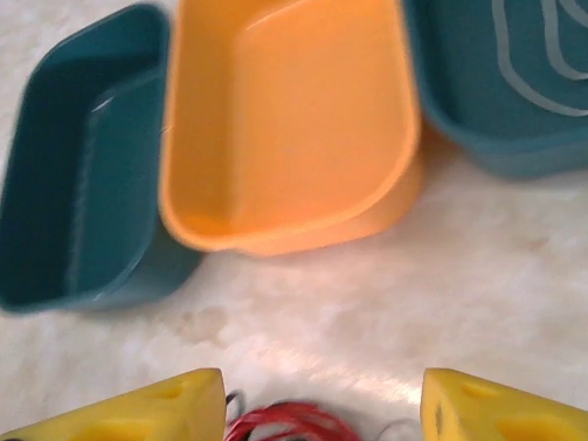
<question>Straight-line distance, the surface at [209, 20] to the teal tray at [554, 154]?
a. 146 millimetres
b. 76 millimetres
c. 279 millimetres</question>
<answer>c</answer>
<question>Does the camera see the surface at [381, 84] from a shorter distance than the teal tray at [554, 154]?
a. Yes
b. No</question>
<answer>b</answer>
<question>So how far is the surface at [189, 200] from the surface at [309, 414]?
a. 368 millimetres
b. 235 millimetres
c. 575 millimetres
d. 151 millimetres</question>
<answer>d</answer>
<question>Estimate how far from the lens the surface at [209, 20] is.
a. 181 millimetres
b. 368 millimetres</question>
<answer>b</answer>
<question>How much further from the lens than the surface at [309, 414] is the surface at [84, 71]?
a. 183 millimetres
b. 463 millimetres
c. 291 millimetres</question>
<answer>a</answer>
